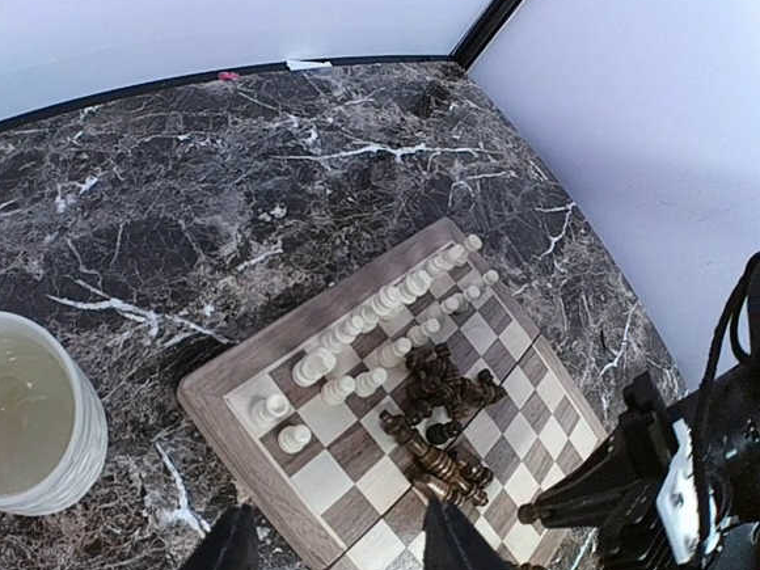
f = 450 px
Would the gripper have to move left or right to meet the marble?
Left.
Sideways, where's the mug compared to the fingertips in cm?
Left by 19 cm.
What depth would a depth sensor at the camera report for the marble in cm?
32 cm.
What distance lies between the board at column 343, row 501 and the tips of the gripper in cm?
18 cm.
